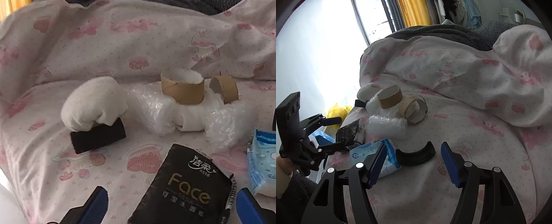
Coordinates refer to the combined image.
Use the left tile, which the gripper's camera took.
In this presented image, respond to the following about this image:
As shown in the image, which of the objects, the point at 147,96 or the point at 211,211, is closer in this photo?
the point at 211,211

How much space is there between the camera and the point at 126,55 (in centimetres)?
28.9

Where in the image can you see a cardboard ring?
(181,87)

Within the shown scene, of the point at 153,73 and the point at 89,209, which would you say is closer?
the point at 89,209

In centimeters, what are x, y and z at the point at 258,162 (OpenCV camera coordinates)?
(9.8, 4.0, 13.1)

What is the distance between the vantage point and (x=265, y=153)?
0.457ft

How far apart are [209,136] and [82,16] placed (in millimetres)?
301

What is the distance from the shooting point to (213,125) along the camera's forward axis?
0.154 meters

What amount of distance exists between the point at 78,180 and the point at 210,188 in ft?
0.363

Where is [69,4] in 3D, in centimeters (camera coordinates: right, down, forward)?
(-12.6, -19.1, 28.7)

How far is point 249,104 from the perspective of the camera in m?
0.165

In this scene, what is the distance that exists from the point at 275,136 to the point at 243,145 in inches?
1.36

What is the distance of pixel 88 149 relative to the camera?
0.559 ft

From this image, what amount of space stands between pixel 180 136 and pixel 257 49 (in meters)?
0.233

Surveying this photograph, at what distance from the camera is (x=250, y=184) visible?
127 millimetres

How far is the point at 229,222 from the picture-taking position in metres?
0.106

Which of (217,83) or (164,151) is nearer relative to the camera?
(164,151)

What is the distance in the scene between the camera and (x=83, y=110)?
0.536 ft
